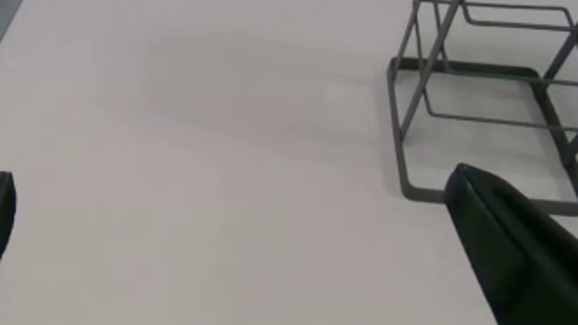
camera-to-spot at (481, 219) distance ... 4.7 inches
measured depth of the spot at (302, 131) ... 16.7 inches
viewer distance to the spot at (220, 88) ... 17.7 inches
